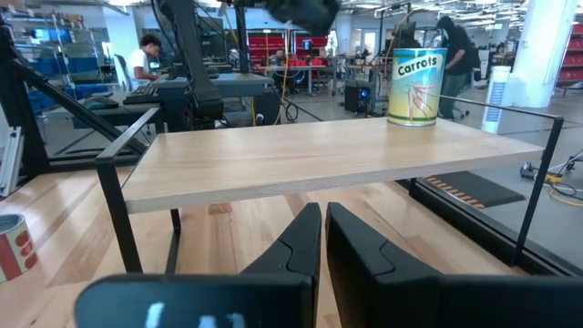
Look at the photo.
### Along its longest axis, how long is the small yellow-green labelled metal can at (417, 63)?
Maybe 0.100 metres.

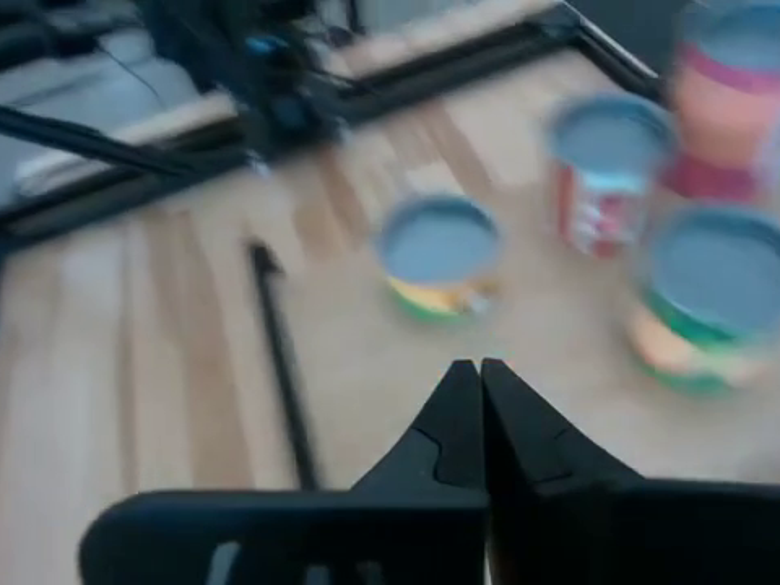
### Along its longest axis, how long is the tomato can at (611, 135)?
Maybe 0.088 metres.

